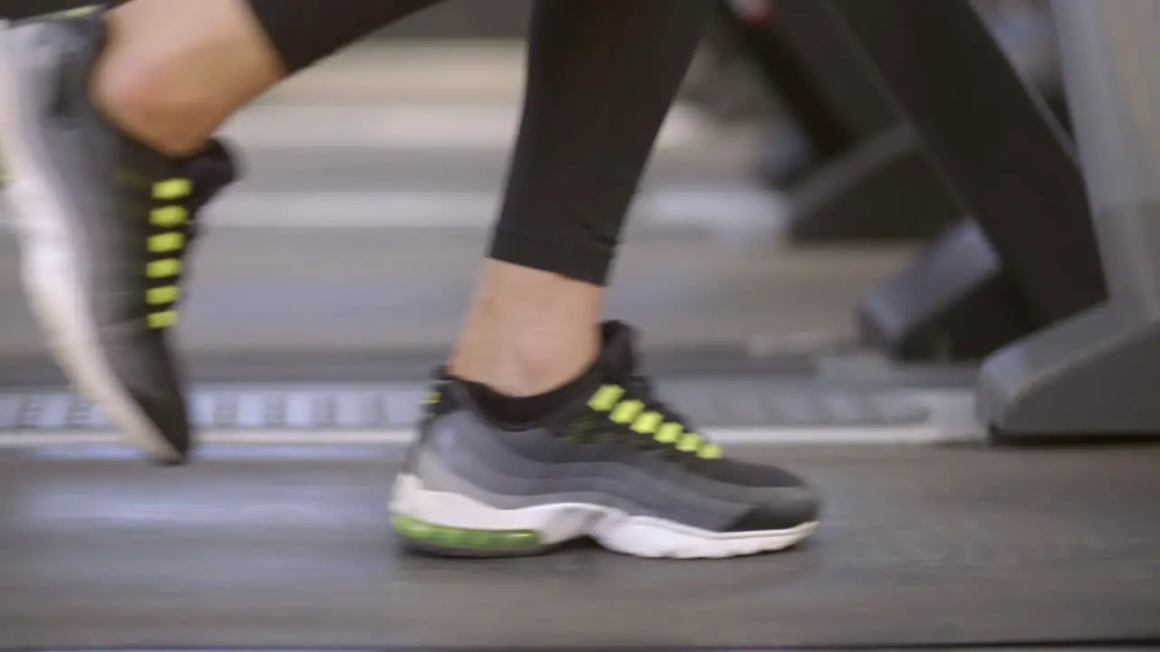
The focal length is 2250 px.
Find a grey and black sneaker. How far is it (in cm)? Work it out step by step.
Pixel: (588, 479)
Opposite edges: (404, 469), (815, 496)
Span in the image = √((815 - 404)² + (496 - 469)²) = 412 px
Actual span ≈ 26.9 cm
Depth = focal length · actual span / span in the image = 2250 · 26.9 / 412 = 146.9 cm
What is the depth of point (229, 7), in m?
1.33
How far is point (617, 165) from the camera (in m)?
1.42
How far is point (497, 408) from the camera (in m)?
1.47
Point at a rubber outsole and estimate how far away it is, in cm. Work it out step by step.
Pixel: (560, 529)
Opposite edges: (393, 515), (807, 536)
Span in the image = √((807 - 393)² + (536 - 515)²) = 415 px
Actual span ≈ 27.1 cm
Depth = focal length · actual span / span in the image = 2250 · 27.1 / 415 = 146.9 cm
